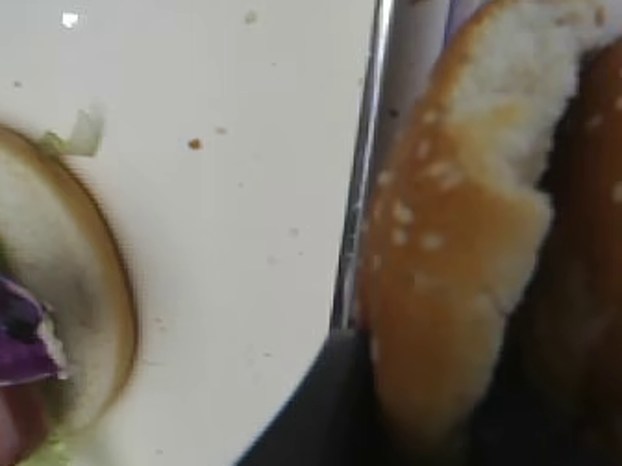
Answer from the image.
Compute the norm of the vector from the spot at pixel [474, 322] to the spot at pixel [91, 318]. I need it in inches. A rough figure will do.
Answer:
6 inches
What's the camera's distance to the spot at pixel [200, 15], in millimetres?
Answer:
199 millimetres
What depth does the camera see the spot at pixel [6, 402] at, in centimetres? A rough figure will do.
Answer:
22 centimetres
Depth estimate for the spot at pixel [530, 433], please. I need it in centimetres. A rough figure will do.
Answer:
9 centimetres
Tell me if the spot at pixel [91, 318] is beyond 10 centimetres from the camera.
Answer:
yes
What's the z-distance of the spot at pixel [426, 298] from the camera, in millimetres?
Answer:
95 millimetres
